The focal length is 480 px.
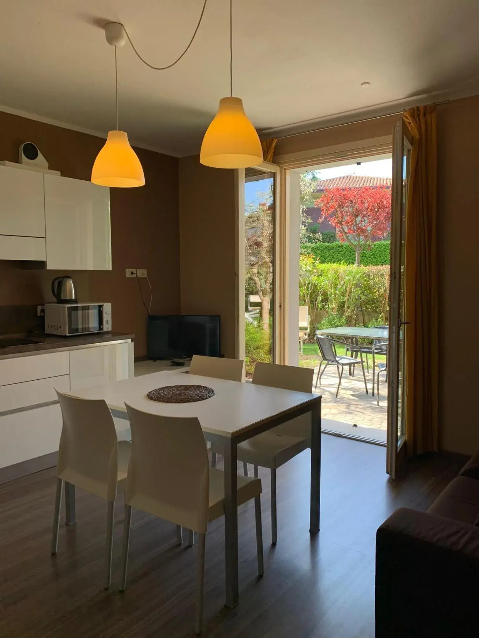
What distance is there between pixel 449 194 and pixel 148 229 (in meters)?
2.72

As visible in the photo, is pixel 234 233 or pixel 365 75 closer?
pixel 365 75

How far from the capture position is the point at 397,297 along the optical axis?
3119 millimetres

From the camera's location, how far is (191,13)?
2.32 meters

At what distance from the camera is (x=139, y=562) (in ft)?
7.48

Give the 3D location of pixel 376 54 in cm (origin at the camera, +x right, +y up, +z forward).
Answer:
(79, 153, 277)

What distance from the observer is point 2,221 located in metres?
3.28

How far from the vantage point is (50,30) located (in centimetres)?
247

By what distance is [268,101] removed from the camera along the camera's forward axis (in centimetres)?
351

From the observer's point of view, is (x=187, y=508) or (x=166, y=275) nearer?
(x=187, y=508)

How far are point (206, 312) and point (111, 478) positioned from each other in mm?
2888

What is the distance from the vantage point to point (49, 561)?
7.49 feet

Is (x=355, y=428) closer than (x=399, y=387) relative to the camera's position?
No

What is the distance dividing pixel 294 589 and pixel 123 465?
0.96 metres

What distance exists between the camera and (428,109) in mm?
3430

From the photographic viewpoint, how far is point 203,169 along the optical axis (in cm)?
480

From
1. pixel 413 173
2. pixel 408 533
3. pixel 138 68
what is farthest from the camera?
pixel 413 173

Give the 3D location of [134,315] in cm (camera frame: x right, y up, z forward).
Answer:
(-102, 3, 462)

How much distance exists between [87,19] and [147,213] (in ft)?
7.84

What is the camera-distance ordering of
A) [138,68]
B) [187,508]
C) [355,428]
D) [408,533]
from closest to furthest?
[408,533] → [187,508] → [138,68] → [355,428]

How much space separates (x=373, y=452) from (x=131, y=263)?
9.00 feet

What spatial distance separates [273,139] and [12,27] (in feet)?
7.69

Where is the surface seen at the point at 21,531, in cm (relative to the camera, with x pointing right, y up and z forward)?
(-116, -113, 255)
